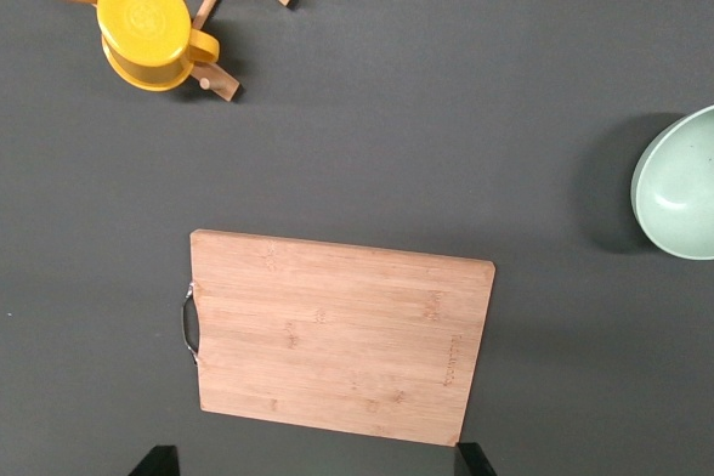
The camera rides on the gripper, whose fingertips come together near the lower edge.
- gripper approach distance the wooden cutting board at <349, 339>: 37.9 cm.
- lateral correction for the wooden cutting board at <349, 339>: Right 1.0 cm.
